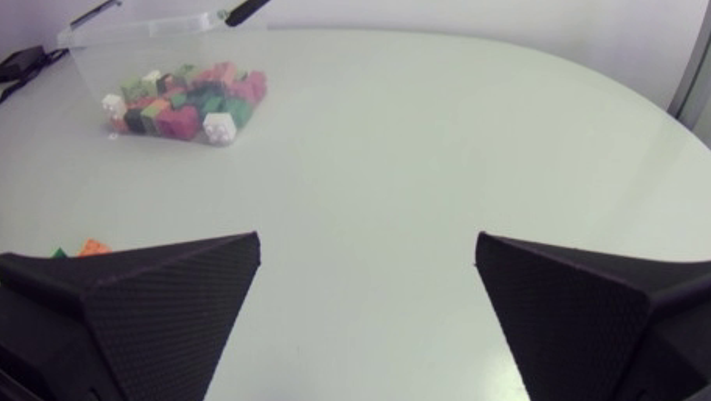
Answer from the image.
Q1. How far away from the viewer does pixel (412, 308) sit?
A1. About 28.1 centimeters from the camera.

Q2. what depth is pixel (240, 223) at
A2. Around 34.4 centimeters.

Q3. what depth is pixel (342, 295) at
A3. That's 29.1 centimeters.

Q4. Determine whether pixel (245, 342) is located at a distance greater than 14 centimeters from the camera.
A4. yep

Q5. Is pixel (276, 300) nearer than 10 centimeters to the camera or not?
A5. nope

